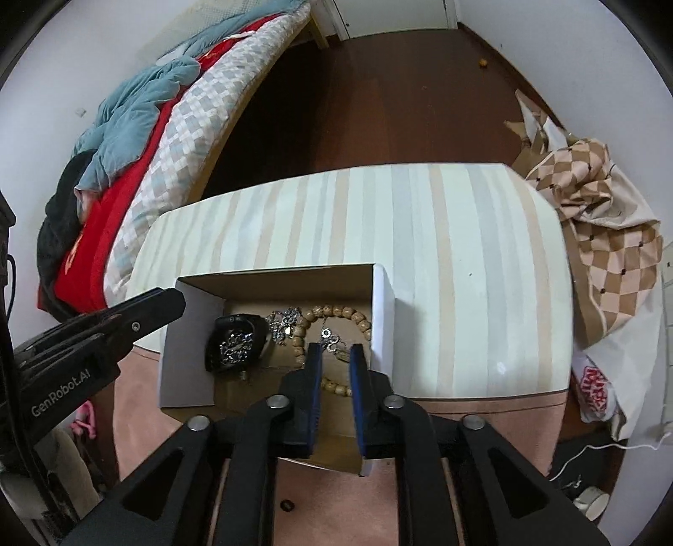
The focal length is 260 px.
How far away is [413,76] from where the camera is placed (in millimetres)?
917

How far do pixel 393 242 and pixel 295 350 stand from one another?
123 mm

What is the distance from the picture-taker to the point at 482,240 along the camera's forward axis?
18.7 cm

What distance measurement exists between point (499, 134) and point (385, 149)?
448 millimetres

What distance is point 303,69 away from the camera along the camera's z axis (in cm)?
124.7

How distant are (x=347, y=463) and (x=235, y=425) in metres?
0.087

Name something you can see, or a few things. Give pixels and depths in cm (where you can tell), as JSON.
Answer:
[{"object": "silver chain necklace", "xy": [286, 321]}, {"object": "black watch", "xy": [236, 342], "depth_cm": 22.2}, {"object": "open white cardboard box", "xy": [383, 319], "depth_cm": 13.1}, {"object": "wooden bead bracelet", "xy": [337, 311]}, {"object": "striped cloth", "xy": [421, 227], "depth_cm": 21.1}, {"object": "pink cloth", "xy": [484, 412]}]

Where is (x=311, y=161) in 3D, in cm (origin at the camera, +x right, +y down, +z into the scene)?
(-8.8, -46.9, 90.0)

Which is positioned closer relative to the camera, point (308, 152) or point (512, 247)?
point (512, 247)

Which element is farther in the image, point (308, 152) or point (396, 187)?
point (308, 152)

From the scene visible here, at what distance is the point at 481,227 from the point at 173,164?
54.9 cm

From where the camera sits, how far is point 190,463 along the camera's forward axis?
4.6 centimetres

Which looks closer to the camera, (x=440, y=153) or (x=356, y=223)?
(x=356, y=223)

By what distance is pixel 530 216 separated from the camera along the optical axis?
0.171 metres

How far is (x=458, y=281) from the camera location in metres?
0.187

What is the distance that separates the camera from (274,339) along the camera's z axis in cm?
22.1

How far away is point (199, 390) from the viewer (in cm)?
20.8

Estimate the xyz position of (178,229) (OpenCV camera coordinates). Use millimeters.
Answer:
(-233, -83, 330)
